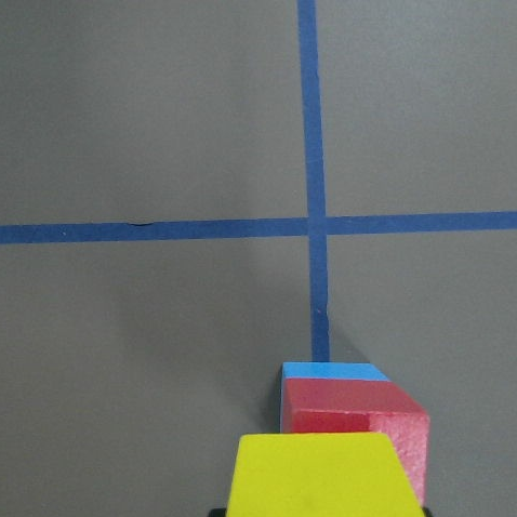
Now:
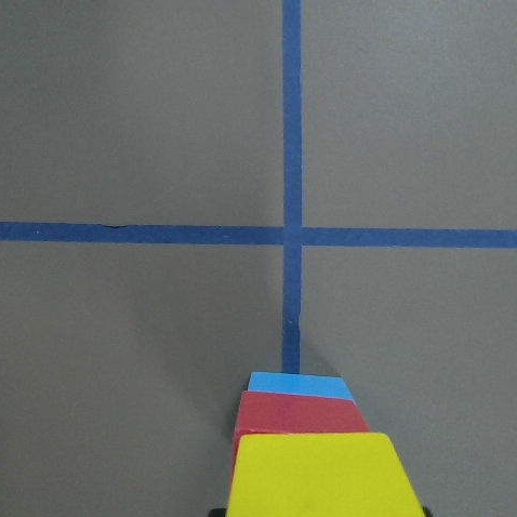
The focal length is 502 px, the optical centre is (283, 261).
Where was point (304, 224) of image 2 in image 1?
[328, 214]
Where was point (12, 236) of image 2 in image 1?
[38, 238]
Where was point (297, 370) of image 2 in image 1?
[328, 358]
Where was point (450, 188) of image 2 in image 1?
[469, 173]
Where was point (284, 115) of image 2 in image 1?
[304, 107]
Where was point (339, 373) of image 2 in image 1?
[369, 359]
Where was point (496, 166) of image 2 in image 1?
[513, 148]
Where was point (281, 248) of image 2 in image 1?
[306, 238]
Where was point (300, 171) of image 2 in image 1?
[321, 162]
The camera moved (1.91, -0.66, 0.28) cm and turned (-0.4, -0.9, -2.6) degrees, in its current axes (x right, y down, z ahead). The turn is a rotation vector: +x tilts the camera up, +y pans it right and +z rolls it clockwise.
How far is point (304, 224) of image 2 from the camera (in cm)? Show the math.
Match in image 1: (328, 214)
Lens distortion: small
Corrected for the turn = (328, 214) rotated by (0.4, 0.9, 2.6) degrees = (338, 213)
Shift in x = 338 - 304 = 34 px
Pixels from centre = 338 - 283 = 55 px
Depth = (focal length · move right - pixels from centre · move ahead) / shift = (502 · 1.91 - 55 · 0.28) / 34 = (958.82 - 15.4) / 34 = 943.42 / 34 = 27.7 cm
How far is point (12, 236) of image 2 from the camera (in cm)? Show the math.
Match in image 1: (38, 238)
Lens distortion: small
Corrected for the turn = (38, 238) rotated by (0.4, 0.9, 2.6) degrees = (49, 224)
Shift in x = 49 - 12 = 37 px
Pixels from centre = 49 - 283 = -234 px
Depth = (focal length · move right - pixels from centre · move ahead) / shift = (502 · 1.91 - (-234) · 0.28) / 37 = (958.82 - (-65.52)) / 37 = 1024.34 / 37 = 27.7 cm
